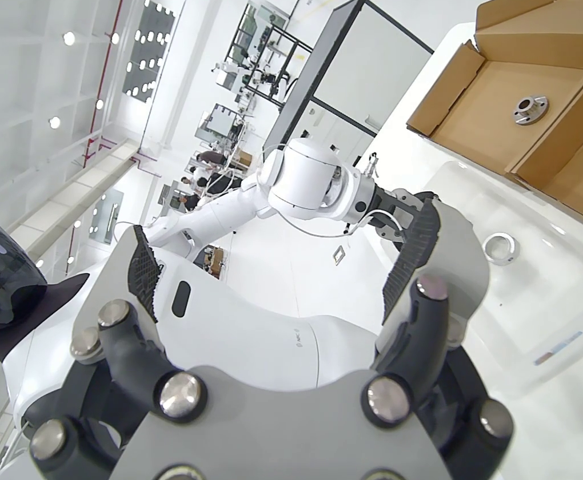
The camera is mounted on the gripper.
Q: How far away from the viewer does pixel <382, 437> sit in meters?
A: 0.06m
Q: Which is the more distant of pixel <520, 412> and pixel <174, 6>?
A: pixel <174, 6>
Q: Tell me which of pixel <376, 295> and pixel <279, 139> is more distant from the lens.
A: pixel <376, 295>
Q: In this picture, how far from the camera is pixel <301, 13> in meters?
A: 4.71m
